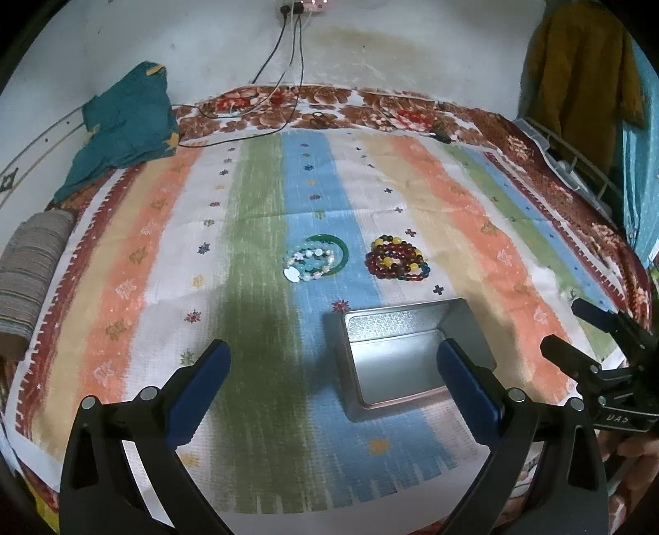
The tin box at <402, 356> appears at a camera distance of 11 inches.
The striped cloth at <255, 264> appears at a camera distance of 13 inches.
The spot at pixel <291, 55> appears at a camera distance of 27 inches.
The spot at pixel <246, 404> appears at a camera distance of 8 inches.
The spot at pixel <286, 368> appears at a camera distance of 10 inches.
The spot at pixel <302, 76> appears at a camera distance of 30 inches.
